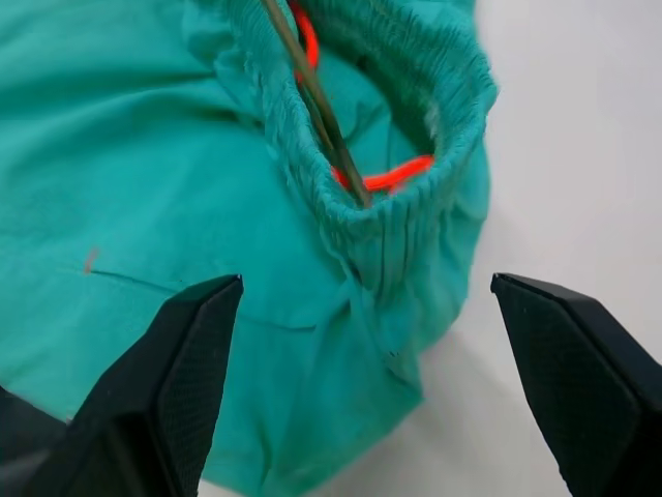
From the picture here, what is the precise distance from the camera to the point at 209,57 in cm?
18.6

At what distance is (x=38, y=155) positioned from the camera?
166 mm

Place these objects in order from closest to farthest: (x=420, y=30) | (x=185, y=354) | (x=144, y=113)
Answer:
(x=185, y=354) < (x=420, y=30) < (x=144, y=113)

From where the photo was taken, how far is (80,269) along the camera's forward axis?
0.15m

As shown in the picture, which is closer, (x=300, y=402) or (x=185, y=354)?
(x=185, y=354)

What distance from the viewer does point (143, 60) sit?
0.18m

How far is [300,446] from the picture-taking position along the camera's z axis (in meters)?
0.14

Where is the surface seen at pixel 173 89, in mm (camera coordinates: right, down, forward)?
(-68, -71, 181)

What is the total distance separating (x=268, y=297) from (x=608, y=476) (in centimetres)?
11.4

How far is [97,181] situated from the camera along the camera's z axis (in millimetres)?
169

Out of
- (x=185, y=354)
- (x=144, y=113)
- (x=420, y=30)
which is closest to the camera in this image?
(x=185, y=354)

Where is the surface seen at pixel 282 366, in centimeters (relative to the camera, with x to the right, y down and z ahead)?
(-1.5, 4.2, 14.4)

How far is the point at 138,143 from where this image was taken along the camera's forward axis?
0.580 feet

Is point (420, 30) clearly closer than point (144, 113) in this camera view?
Yes

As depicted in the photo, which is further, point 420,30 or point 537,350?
point 420,30

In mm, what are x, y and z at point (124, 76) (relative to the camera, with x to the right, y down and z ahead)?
(-89, -76, 179)

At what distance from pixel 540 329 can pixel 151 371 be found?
0.07 meters

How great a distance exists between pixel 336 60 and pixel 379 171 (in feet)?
0.18

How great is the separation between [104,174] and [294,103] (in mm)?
94

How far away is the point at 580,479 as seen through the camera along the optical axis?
0.229ft

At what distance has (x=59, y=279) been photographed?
0.15 metres

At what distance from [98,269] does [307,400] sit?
9.2 cm

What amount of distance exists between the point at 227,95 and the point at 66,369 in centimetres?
12.7
